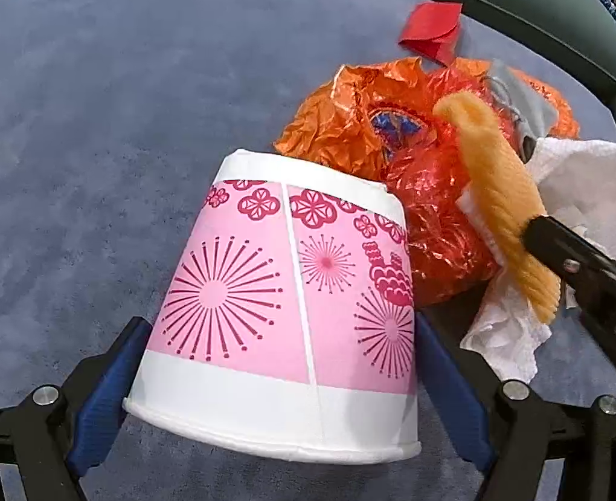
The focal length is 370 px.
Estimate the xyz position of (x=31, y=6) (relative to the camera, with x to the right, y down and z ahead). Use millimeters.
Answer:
(-274, -238, 232)

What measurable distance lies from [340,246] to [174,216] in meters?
0.128

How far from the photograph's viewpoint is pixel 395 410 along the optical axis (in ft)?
0.291

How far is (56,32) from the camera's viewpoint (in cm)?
22.6

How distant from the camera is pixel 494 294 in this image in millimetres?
172

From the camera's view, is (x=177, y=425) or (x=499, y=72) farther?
(x=499, y=72)

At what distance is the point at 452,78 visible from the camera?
205 millimetres

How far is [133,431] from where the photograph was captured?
0.508 feet

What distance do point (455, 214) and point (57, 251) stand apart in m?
0.206

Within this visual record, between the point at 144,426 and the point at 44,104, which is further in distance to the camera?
the point at 44,104

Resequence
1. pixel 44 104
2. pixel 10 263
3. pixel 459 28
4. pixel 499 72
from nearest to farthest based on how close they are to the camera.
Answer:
1. pixel 10 263
2. pixel 44 104
3. pixel 499 72
4. pixel 459 28

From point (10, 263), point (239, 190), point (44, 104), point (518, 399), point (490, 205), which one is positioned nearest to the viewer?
point (518, 399)

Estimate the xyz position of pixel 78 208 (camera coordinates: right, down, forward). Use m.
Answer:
(-0.133, -0.022, 0.185)

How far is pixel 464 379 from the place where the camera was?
82 mm

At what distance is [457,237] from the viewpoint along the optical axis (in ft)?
0.494

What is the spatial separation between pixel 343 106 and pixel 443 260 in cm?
10.4

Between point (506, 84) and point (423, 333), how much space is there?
9.02 inches

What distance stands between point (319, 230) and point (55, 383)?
16.2 cm

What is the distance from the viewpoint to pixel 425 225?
154 millimetres

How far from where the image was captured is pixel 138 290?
0.179m

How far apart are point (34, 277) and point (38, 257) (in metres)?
0.012

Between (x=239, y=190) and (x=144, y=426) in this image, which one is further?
(x=144, y=426)

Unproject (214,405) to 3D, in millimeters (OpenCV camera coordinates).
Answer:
(-20, 34, 75)
